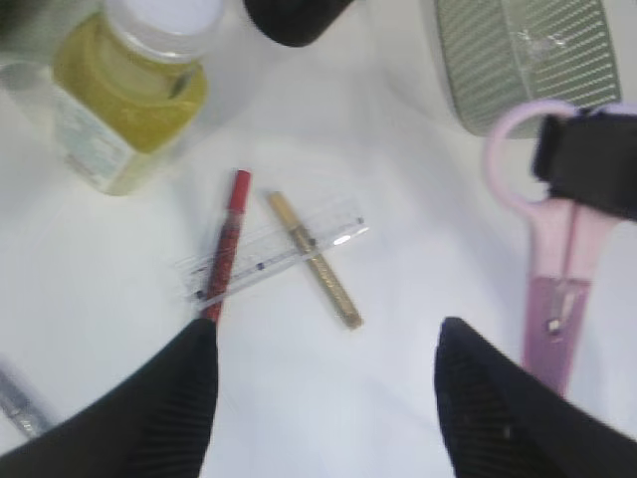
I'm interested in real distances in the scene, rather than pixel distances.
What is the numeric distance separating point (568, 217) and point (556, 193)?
0.01 meters

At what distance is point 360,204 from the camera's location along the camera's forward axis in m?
0.43

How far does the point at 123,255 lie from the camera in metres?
0.33

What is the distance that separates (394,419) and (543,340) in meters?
0.19

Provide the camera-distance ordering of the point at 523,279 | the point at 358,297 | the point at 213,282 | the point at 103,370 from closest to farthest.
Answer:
the point at 103,370, the point at 213,282, the point at 358,297, the point at 523,279

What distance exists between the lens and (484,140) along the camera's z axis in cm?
51.3

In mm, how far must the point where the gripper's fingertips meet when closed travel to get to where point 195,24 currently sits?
125

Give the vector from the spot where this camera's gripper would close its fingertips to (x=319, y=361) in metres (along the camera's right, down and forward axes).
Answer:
(-0.001, 0.079, 0.269)

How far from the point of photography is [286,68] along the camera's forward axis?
1.359 ft

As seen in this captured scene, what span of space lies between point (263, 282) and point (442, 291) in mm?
179

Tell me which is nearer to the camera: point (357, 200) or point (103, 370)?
point (103, 370)

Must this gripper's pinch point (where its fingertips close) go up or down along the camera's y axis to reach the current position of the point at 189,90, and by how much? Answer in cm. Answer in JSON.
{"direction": "up", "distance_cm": 9.1}

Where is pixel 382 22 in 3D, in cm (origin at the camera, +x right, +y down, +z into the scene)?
(6.1, -19.2, 47.2)

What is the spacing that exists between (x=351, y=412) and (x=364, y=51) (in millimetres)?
318

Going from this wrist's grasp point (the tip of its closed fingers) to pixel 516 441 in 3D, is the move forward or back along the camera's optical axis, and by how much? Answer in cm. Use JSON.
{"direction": "back", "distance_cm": 4.4}

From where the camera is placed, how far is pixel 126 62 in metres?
0.19

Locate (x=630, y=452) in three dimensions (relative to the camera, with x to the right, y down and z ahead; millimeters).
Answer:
(42, 31, 67)

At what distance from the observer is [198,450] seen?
104 mm

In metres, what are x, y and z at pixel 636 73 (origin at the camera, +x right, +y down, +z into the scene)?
(0.433, -0.204, 0.674)

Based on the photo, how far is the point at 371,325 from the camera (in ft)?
1.37

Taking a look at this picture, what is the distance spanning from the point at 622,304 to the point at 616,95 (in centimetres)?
24.1

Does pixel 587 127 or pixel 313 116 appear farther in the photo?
pixel 313 116

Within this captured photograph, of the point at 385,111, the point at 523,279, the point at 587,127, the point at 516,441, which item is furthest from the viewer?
the point at 523,279

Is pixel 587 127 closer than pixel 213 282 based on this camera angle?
Yes

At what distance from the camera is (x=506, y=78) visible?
43.7 centimetres

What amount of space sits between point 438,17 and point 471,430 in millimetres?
490

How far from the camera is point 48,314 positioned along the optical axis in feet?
1.00
